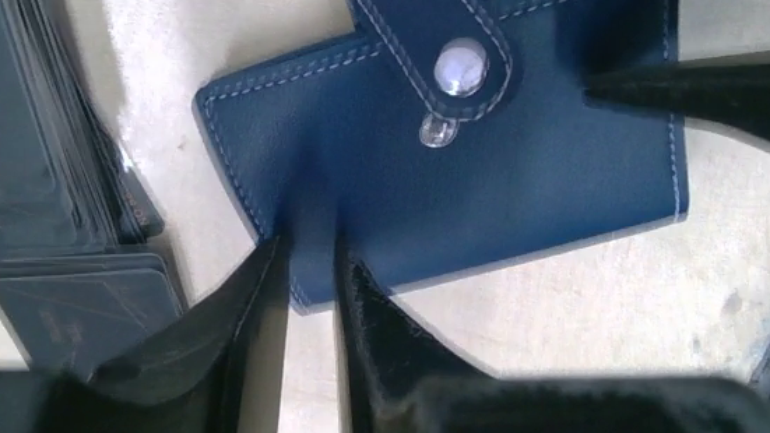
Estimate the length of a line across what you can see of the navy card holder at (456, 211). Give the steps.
Physical span ~ 10.5 cm
Edge pixels: (219, 165), (676, 51)
Span in pixels = sqrt((676 - 219)**2 + (165 - 51)**2) = 471 px
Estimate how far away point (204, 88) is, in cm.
14.0
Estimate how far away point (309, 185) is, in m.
0.15
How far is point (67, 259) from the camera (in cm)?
16.7
